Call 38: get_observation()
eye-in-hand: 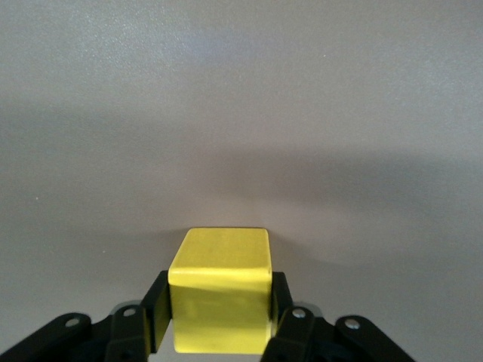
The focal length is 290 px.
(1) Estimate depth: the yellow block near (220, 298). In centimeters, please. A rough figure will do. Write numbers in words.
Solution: fourteen centimetres
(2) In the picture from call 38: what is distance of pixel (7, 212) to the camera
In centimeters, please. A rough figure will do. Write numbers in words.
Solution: eighteen centimetres
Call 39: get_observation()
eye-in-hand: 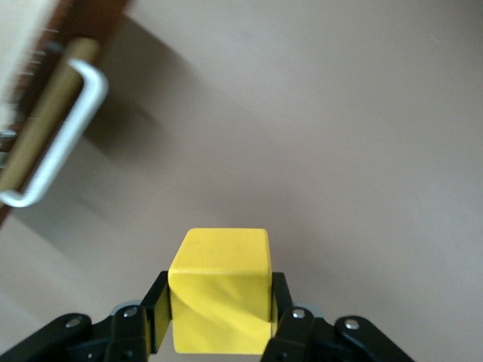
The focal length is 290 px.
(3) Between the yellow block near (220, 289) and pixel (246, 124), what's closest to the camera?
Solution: the yellow block near (220, 289)
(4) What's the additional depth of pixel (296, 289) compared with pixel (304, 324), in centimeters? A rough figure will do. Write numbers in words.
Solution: thirty-two centimetres
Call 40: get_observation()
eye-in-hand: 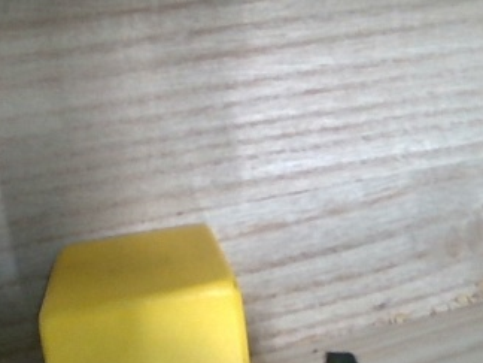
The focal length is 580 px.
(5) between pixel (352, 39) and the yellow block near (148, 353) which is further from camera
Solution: pixel (352, 39)
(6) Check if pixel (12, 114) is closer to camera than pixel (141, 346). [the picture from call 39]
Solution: no
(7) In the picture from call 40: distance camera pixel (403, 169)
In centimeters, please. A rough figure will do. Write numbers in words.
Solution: twenty centimetres
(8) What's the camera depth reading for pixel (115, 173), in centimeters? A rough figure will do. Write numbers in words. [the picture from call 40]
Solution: eighteen centimetres
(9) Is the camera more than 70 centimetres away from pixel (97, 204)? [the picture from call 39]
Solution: no
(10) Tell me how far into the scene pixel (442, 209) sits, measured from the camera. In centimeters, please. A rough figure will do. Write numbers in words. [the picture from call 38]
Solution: seventeen centimetres
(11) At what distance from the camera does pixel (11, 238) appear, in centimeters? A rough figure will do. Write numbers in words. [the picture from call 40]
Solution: seventeen centimetres
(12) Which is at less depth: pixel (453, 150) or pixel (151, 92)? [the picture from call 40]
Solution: pixel (151, 92)
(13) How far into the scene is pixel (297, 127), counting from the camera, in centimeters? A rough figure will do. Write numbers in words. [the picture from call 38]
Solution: sixteen centimetres
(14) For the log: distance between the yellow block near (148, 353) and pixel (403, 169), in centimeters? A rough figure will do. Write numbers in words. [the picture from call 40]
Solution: eleven centimetres
